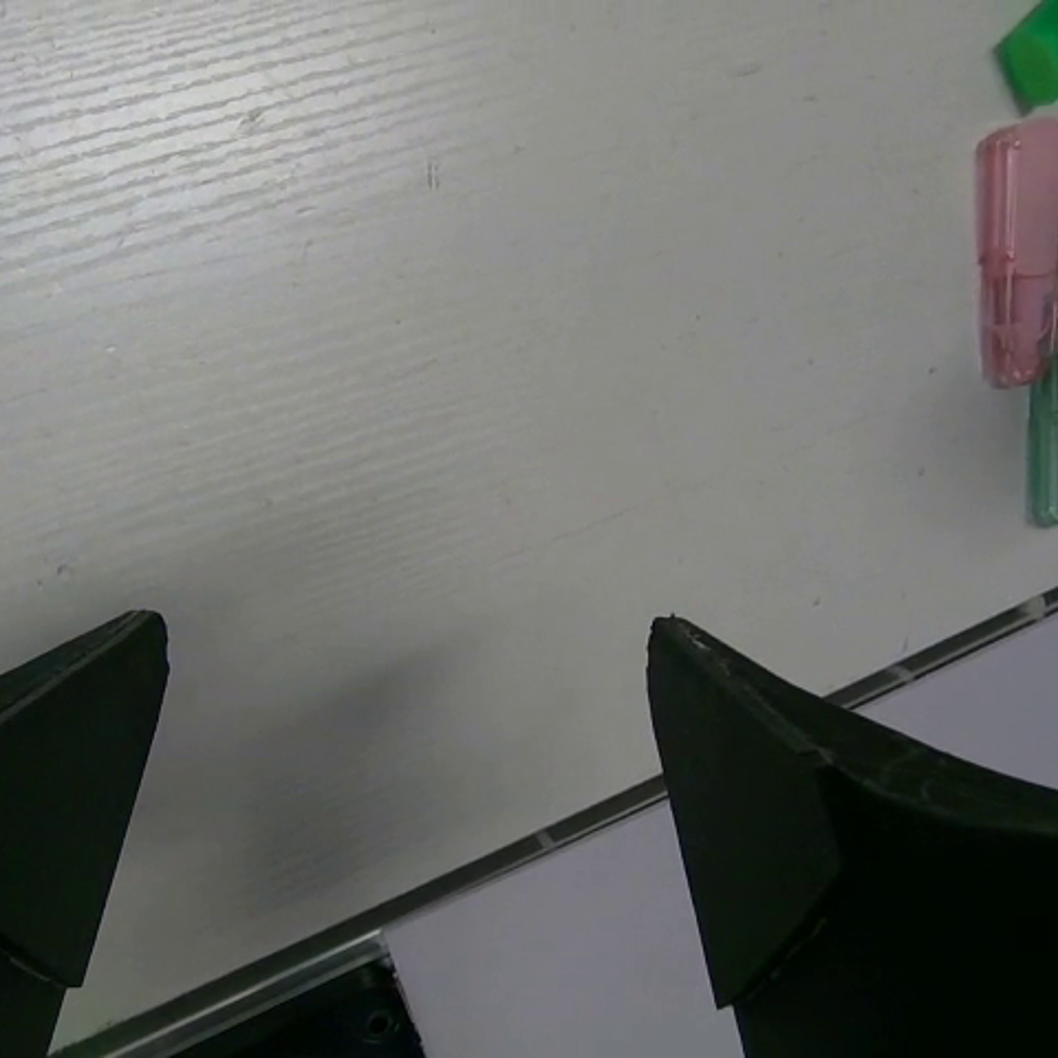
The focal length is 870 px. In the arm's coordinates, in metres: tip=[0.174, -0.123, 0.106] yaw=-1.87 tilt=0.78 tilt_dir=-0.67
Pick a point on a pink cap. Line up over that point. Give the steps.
Pink cap: at (1026, 155)
Where the gripper would land: (300, 540)
Offset right in the picture ≈ 0.236 m
Offset up in the picture ≈ 0.116 m
Picture right, in the arm's axes = (cos(yaw), sin(yaw)) = (cos(-1.87), sin(-1.87)) = (-0.295, -0.956)
Picture up, in the arm's axes = (-sin(yaw), cos(yaw)) = (0.956, -0.295)
Move = offset right × picture right + offset up × picture up = 0.236 × (-0.295, -0.956) + 0.116 × (0.956, -0.295) = (0.041, -0.260) m
Target = tip + move = (0.174, -0.123) + (0.041, -0.260) = (0.215, -0.383) m
Distance to move = √(0.041² + (-0.260)²) = 0.263 m
Lined up already (within 0.02 m)? 0.263 ≥ 0.02, so no
